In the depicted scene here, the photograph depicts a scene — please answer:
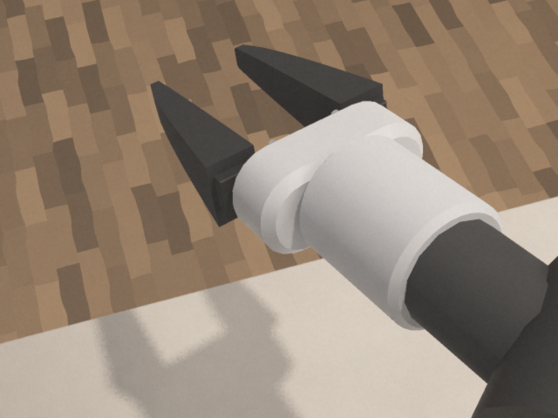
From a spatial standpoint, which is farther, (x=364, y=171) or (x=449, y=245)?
(x=364, y=171)

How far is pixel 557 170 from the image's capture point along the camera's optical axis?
60.59 inches

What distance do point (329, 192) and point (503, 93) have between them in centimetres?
134.2

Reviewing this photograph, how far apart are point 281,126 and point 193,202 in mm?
216

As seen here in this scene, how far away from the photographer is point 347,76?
1.465 feet

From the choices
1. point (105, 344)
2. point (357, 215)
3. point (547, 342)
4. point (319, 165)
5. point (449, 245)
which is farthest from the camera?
point (105, 344)

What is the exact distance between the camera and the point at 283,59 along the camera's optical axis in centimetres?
47.5

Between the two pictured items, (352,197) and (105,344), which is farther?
(105,344)

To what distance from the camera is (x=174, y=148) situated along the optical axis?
0.458 metres

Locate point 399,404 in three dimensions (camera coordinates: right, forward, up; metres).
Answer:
(0.073, 0.563, -0.118)

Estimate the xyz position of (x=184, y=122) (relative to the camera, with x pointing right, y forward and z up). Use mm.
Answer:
(-44, 438, 41)

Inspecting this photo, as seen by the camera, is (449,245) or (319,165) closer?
(449,245)

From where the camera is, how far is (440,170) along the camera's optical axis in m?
1.541

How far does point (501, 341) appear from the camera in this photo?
1.014 feet

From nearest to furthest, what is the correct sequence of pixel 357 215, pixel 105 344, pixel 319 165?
pixel 357 215, pixel 319 165, pixel 105 344

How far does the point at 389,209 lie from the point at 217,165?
0.291 ft

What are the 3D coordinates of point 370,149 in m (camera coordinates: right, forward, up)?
(0.037, 0.375, 0.024)

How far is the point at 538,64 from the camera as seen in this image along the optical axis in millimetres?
1687

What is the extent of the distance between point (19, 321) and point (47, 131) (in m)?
0.375

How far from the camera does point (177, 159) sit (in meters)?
1.559

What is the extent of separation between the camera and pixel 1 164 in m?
1.557

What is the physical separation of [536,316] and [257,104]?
1.353 metres

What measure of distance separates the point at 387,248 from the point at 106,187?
122.6cm
